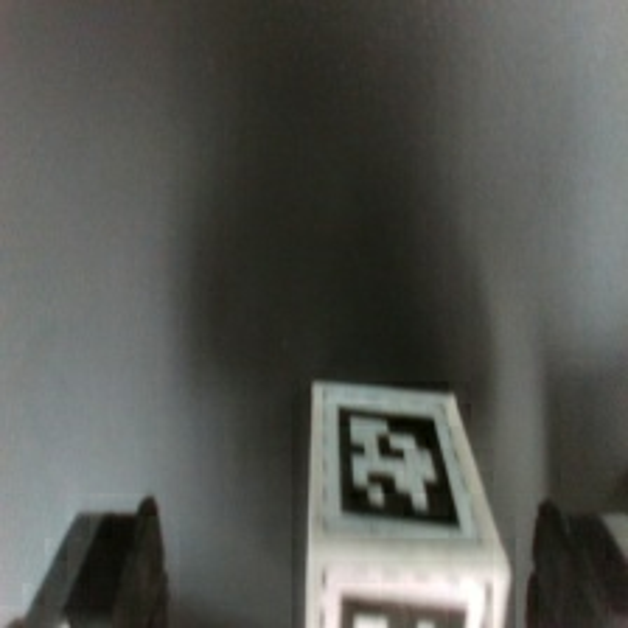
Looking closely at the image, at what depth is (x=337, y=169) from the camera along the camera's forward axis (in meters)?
0.084

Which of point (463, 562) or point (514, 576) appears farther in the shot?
point (514, 576)

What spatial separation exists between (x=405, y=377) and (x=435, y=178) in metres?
0.024

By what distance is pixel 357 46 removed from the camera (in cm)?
8.0

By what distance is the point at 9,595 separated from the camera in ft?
0.346

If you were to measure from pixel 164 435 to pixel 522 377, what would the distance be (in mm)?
77

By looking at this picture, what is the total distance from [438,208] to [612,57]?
0.034 m

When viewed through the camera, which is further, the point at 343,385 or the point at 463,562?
the point at 343,385

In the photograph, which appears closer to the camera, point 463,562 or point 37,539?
point 463,562

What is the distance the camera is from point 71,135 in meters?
0.083

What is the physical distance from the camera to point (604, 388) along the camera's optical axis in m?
0.094

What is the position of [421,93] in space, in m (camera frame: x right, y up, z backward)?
(0.019, 0.022, -0.082)

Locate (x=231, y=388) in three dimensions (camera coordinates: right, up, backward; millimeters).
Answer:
(-18, -9, -94)

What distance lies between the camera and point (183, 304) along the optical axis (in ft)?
0.295

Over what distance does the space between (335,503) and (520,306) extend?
0.046 meters

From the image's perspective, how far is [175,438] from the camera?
0.096m

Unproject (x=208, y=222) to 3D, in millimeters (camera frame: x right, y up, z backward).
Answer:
(-21, 10, -87)

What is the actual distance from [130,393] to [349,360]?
0.153 ft

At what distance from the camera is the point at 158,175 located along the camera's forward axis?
85 mm

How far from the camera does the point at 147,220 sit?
0.086 m

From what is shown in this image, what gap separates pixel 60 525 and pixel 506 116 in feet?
0.350
